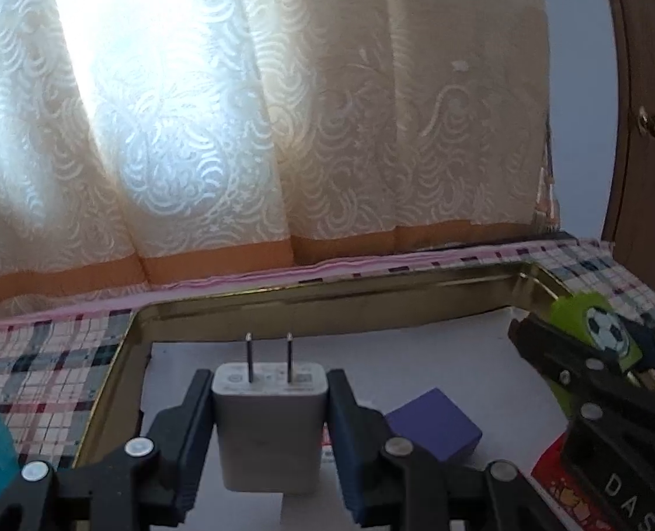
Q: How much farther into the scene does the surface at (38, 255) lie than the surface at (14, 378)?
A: About 7.2 cm
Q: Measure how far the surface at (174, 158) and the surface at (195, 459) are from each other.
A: About 24.4 cm
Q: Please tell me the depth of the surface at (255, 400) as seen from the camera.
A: About 10.1 cm
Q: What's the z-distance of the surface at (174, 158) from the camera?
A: About 25.8 cm
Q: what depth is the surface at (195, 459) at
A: About 7.6 cm
